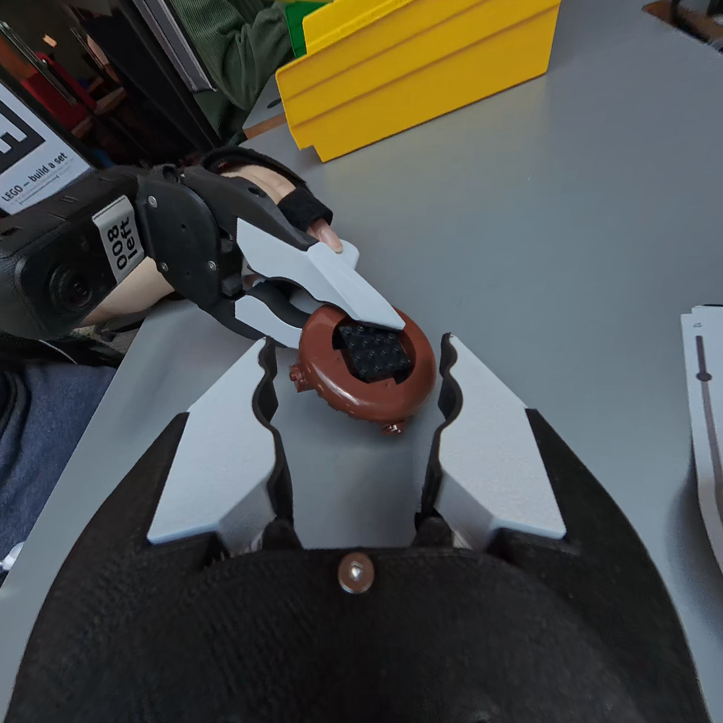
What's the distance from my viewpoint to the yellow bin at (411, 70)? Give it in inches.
Roughly 12.5 inches.
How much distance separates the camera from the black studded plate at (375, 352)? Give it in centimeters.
The depth is 15.3 centimeters.
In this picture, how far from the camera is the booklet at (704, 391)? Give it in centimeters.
I'd say 13.7 centimeters.
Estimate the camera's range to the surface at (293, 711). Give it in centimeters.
Somewhere near 3.7 centimeters.
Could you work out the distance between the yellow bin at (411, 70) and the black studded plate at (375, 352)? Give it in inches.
It's about 13.6 inches.
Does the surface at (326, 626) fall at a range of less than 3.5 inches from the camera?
yes
